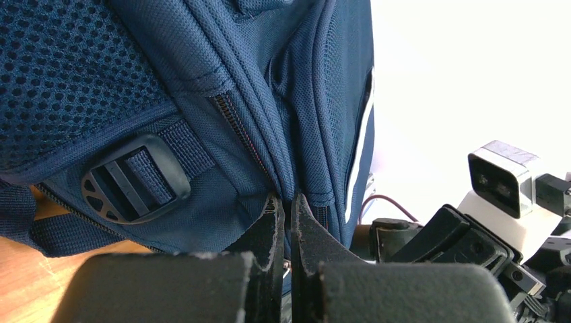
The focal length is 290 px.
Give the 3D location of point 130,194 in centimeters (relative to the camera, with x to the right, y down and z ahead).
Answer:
(-6.7, 1.3, 12.1)

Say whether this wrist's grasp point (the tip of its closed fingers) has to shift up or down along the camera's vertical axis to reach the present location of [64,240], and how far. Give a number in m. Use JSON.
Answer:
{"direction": "down", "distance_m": 0.025}

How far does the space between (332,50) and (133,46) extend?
8.5 cm

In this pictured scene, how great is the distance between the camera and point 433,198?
2.366ft

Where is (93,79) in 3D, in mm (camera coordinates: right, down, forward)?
(-72, -31, 104)

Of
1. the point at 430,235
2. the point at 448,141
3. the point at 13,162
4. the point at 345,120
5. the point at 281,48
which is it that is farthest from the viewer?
the point at 448,141

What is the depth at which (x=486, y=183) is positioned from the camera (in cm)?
20.6

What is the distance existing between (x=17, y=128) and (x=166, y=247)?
8.3 centimetres

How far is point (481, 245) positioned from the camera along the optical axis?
188 mm

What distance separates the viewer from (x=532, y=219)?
0.19 m

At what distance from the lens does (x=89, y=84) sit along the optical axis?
0.10m

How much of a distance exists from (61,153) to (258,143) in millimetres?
74

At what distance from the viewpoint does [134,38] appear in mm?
104

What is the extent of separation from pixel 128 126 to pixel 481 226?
23.7cm

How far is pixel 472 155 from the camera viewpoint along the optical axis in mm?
207

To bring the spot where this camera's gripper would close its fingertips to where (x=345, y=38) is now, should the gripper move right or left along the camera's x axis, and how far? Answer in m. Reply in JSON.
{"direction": "right", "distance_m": 0.030}

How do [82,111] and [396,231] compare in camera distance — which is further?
[396,231]

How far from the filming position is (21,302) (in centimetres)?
15.9

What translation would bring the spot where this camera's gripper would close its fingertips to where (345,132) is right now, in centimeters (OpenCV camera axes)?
(3.1, -3.5, 0.7)

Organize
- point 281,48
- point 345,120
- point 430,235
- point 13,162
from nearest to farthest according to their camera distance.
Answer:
1. point 13,162
2. point 281,48
3. point 345,120
4. point 430,235

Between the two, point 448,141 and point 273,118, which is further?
point 448,141

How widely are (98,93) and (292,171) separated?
3.25 inches

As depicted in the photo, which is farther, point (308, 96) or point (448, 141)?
point (448, 141)

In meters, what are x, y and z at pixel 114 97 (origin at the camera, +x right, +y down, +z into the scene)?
(-0.068, -0.026, 0.112)

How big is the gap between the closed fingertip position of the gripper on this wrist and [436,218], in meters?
0.14

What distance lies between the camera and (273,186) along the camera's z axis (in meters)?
0.13
